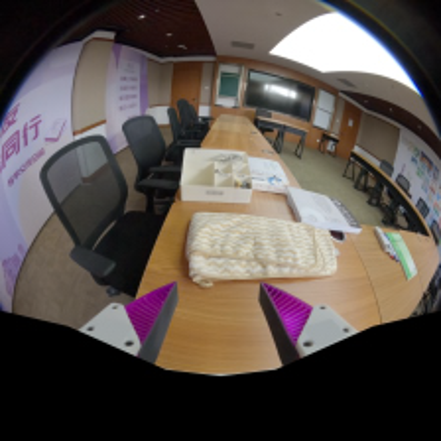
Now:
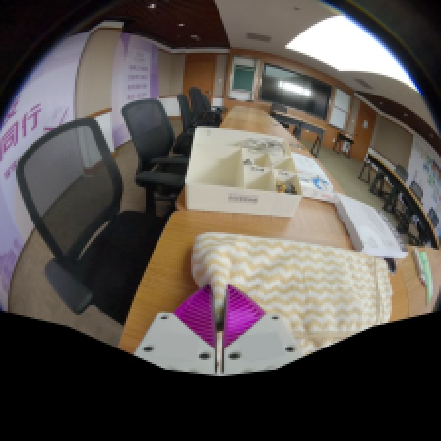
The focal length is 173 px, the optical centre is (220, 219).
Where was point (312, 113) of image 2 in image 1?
[296, 115]
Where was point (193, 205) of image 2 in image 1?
[185, 198]
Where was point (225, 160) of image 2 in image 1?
[204, 170]
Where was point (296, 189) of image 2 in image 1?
[249, 185]
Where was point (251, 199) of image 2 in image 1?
[219, 193]
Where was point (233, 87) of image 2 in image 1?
[219, 94]
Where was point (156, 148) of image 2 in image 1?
[151, 159]
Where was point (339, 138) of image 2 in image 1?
[324, 139]
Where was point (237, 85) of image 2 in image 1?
[223, 92]
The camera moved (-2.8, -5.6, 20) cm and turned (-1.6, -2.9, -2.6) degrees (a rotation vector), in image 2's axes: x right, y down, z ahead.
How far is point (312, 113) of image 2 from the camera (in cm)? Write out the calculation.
Same point in image 1: (296, 115)
Lens distortion: too large to triangulate
Depth: about 402.7 cm
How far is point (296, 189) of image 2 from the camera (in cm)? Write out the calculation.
Same point in image 1: (249, 185)
Lens distortion: too large to triangulate
Depth: about 31.6 cm
